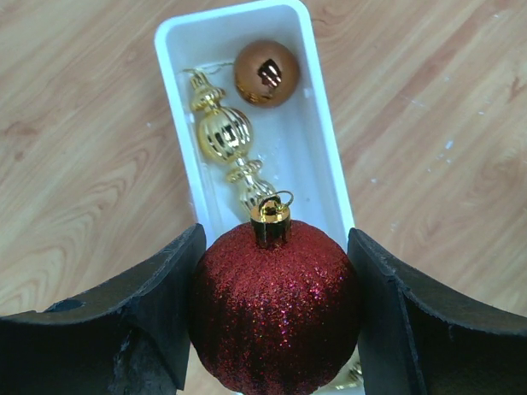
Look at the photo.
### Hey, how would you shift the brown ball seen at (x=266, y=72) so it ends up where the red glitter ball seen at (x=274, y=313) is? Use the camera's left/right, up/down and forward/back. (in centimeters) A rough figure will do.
1 cm to the right, 11 cm down and 15 cm back

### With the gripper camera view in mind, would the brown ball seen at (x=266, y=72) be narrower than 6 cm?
Yep

